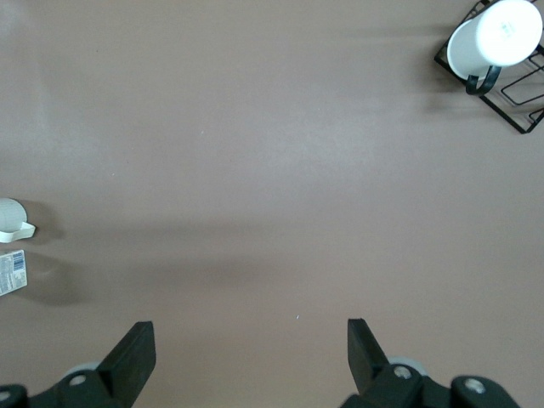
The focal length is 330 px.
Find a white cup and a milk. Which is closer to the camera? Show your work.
White cup: pixel (494, 38), depth ≈ 45.4 cm
Milk: pixel (9, 272), depth ≈ 60.7 cm
Compare the depths: 45.4 < 60.7
Closer to the camera: white cup
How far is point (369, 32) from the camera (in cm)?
59.0
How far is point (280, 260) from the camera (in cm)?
63.4
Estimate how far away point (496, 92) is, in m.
0.597
